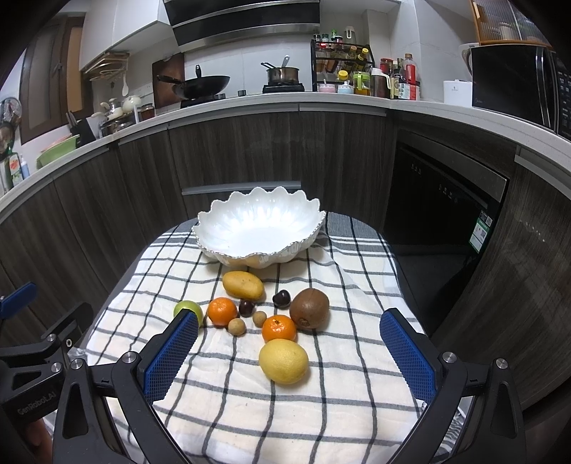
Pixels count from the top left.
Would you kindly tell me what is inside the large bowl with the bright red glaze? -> The large bowl is actually white rather than red, and it looks empty.
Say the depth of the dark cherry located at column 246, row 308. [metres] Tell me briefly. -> About 0.328 m.
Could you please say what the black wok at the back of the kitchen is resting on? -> A burner on the countertop
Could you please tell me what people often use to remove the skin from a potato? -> A vegetable peeler
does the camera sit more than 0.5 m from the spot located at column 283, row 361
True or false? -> false
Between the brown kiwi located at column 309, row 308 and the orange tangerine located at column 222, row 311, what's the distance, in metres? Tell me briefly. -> Roughly 0.128 m in a straight line.
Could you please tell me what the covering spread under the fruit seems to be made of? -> It seems to be made of woven fabric.
